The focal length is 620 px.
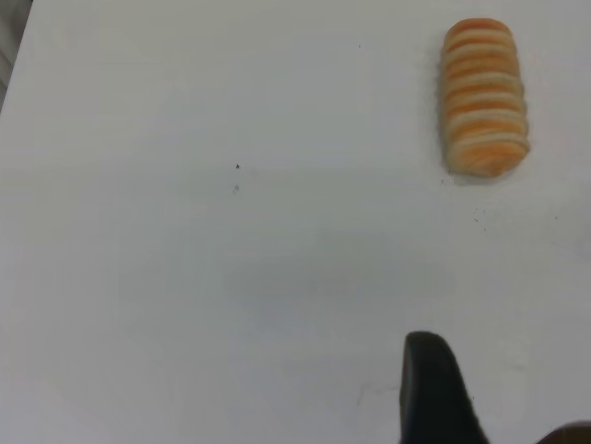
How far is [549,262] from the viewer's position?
45.6 centimetres

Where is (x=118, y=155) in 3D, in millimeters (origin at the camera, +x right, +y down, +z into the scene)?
(-148, -55, 522)

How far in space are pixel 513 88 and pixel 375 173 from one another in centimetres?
12.4

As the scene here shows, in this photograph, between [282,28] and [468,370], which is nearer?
[468,370]

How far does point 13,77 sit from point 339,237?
0.34m

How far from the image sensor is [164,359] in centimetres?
44.0

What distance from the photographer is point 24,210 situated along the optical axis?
503 mm

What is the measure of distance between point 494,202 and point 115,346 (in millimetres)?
305

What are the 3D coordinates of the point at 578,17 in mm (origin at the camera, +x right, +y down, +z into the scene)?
(254, -183, 562)

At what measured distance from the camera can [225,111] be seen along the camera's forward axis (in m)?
0.54

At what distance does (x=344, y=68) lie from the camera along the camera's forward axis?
1.809ft

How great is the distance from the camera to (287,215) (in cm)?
48.7

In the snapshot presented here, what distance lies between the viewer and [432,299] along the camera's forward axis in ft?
1.47

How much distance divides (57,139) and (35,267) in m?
0.12

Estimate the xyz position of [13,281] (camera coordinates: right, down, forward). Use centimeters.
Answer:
(-21.5, 4.5, 47.5)

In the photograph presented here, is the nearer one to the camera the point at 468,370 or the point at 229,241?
the point at 468,370

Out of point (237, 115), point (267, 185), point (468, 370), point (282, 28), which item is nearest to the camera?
point (468, 370)

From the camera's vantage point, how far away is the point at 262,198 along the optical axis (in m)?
0.50

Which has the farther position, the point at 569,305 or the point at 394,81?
the point at 394,81

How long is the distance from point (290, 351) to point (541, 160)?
0.25 metres

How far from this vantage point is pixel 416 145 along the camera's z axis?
1.675 ft

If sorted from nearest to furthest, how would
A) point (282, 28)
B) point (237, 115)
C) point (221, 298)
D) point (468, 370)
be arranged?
point (468, 370), point (221, 298), point (237, 115), point (282, 28)

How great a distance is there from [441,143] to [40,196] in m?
0.33
